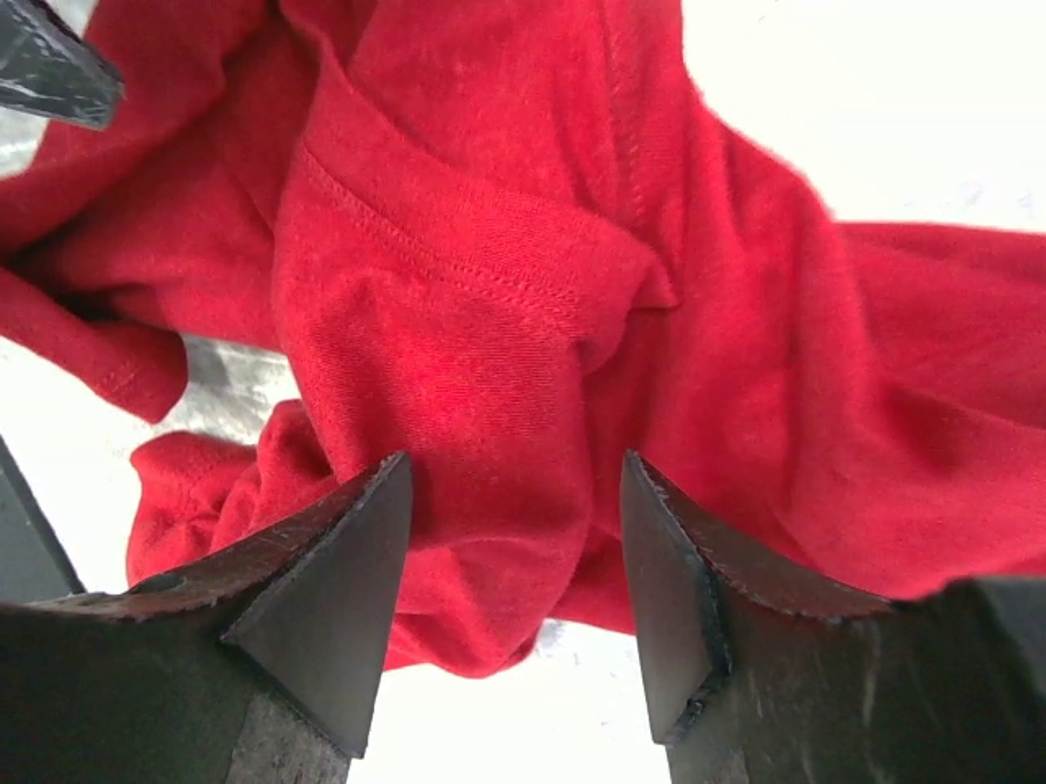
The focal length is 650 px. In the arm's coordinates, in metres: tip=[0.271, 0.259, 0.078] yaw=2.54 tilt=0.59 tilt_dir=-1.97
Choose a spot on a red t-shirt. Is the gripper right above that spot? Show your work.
Red t-shirt: at (520, 268)
Spot straight below the gripper: (515, 463)
Gap right in the image ≈ 0.001 m
Gap up in the image ≈ 0.044 m
Image right, in the arm's axes = (cos(yaw), sin(yaw)) = (cos(2.54), sin(2.54)) = (-0.824, 0.566)
Image up, in the arm's axes = (-sin(yaw), cos(yaw)) = (-0.566, -0.824)
Move = gap right × image right + gap up × image up = 0.001 × (-0.824, 0.566) + 0.044 × (-0.566, -0.824) = (-0.026, -0.036) m
Target = tip + move = (0.271, 0.259) + (-0.026, -0.036) = (0.245, 0.223) m
Length of the move = √((-0.026)² + (-0.036)²) = 0.044 m
Lined up (within 0.02 m)? 0.044 ≥ 0.02, so no
